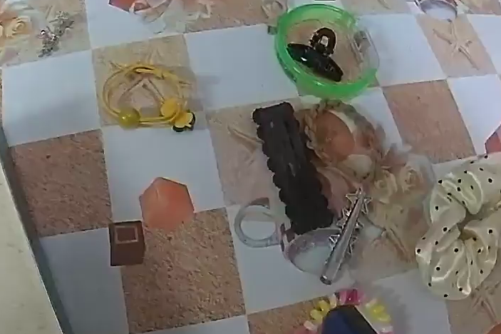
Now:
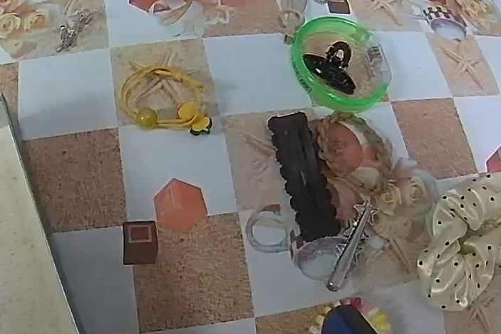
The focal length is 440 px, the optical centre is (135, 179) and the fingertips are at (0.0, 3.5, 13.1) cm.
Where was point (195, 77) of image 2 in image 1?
[177, 73]
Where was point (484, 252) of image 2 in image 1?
[486, 237]
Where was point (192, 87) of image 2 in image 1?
[174, 84]
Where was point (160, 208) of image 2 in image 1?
[146, 207]
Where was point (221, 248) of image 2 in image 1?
[210, 245]
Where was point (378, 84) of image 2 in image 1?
[366, 69]
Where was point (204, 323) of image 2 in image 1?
[194, 322]
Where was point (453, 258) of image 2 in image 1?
[453, 244]
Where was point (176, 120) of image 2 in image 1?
[158, 118]
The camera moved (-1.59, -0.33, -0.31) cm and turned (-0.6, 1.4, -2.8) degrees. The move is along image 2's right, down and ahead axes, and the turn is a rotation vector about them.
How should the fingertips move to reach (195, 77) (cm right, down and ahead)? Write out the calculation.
Match in image 1: (177, 73)
Lens distortion: small
Without the rotation = (177, 73) rotated by (0.6, -1.4, 2.8) degrees = (172, 70)
Disparity in x = 172 − 195 = -23 px
Pixels from centre = 172 − 135 = 37 px
Depth = (focal length × move right − pixels from centre × move ahead) / disparity = (440 × (-1.59) − 37 × (-0.31)) / (-23) = (-699.6 − (-11.47)) / (-23) = -688.13 / (-23) = 29.9 cm
Right of the camera ≈ 4.2 cm
Down from the camera ≈ -7.1 cm
Offset = (right, down, depth) − fingertips = (4.2, -7.1, 29.9) − (0.0, 3.5, 13.1) = (4.2, -10.6, 16.8) cm
Between the fingers? no
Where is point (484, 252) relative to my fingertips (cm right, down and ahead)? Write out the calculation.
Match in image 1: (486, 237)
Lens distortion: too large to triangulate
Depth ≈ 21.1 cm
Right of the camera ≈ 22.1 cm
Down from the camera ≈ 4.6 cm
Offset = (right, down, depth) − fingertips = (22.1, 4.6, 21.1) − (0.0, 3.5, 13.1) = (22.1, 1.1, 8.0) cm
Between the fingers? no
